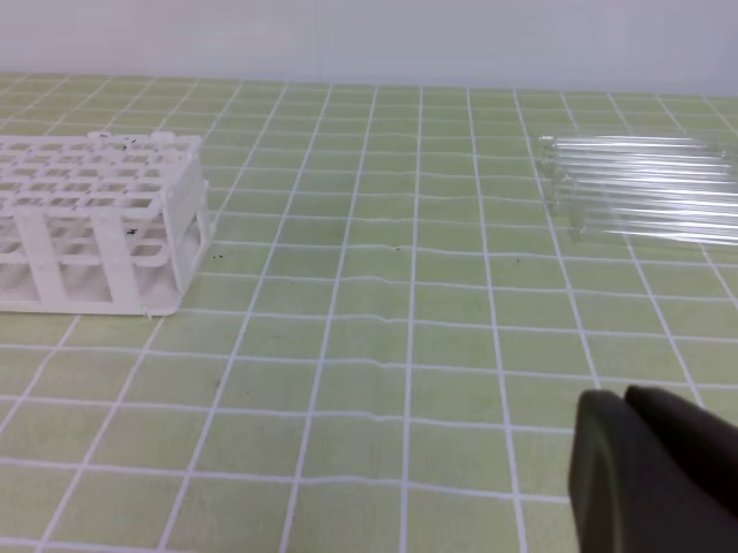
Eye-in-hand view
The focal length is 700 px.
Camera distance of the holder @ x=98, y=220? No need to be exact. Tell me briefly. From where the picture was taken, the holder @ x=98, y=220 is about 36 cm away.
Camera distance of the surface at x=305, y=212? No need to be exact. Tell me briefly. From where the picture was taken, the surface at x=305, y=212 is about 50 cm away.
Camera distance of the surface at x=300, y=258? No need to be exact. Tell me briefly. From where the picture was taken, the surface at x=300, y=258 is about 45 cm away.
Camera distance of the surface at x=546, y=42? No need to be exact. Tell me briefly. From where the picture was taken, the surface at x=546, y=42 is about 70 cm away.
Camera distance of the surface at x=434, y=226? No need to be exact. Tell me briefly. From where the picture was taken, the surface at x=434, y=226 is about 48 cm away.
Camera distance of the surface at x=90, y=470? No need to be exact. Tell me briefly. From where the picture was taken, the surface at x=90, y=470 is about 31 cm away.
